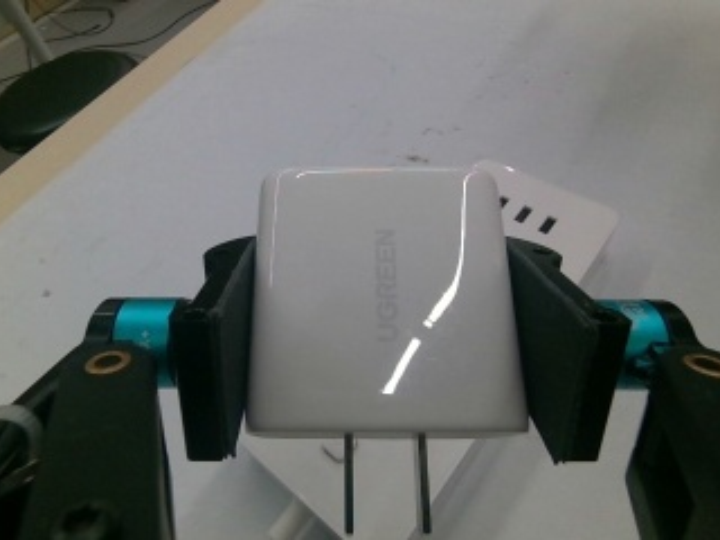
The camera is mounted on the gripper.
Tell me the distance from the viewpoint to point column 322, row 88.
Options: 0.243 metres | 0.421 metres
0.421 metres
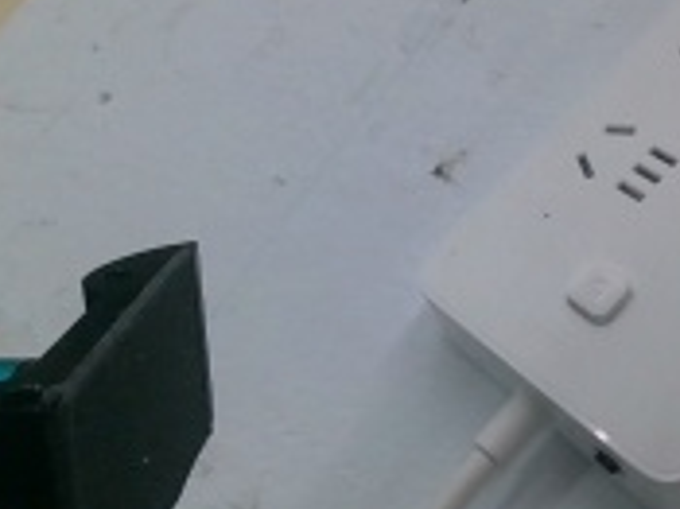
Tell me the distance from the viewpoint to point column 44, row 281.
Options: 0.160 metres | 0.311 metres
0.311 metres
